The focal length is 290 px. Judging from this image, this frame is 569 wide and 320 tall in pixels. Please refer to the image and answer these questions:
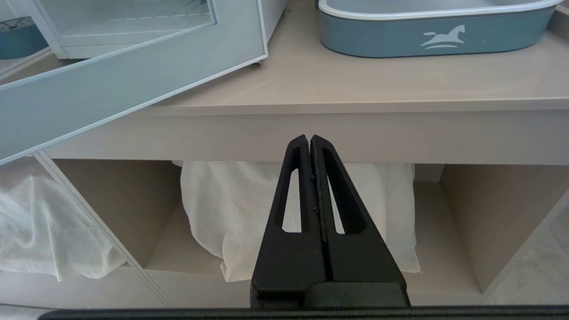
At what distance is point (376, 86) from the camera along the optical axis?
363 mm

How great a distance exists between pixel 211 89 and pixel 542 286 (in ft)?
4.174

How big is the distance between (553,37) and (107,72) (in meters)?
0.603

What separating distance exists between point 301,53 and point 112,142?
0.325 metres

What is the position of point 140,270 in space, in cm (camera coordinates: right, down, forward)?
(-38.2, 29.0, 74.9)

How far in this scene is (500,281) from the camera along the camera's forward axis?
592 mm

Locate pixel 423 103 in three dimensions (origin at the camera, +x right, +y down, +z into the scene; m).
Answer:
(0.158, -0.065, 0.330)

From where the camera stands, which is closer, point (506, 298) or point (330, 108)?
point (330, 108)

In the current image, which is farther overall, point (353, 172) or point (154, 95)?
point (353, 172)

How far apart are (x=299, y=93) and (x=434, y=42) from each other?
207 mm

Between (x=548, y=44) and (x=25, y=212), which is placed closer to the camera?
(x=548, y=44)

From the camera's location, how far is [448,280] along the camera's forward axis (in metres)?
0.658

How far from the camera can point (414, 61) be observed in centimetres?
40.8

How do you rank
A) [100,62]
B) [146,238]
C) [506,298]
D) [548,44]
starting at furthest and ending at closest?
1. [506,298]
2. [146,238]
3. [548,44]
4. [100,62]

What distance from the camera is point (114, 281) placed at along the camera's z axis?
2.670 ft

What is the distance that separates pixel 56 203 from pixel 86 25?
482 millimetres

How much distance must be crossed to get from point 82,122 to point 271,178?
0.344 metres

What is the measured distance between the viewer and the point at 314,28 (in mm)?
544

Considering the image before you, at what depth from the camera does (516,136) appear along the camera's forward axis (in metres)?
0.352

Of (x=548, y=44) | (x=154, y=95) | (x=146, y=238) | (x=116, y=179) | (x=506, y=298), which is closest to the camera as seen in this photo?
(x=154, y=95)

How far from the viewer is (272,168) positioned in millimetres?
577

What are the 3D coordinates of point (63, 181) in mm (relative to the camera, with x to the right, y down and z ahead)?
(-415, 40, 533)

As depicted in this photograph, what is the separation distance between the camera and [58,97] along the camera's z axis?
29.1 cm
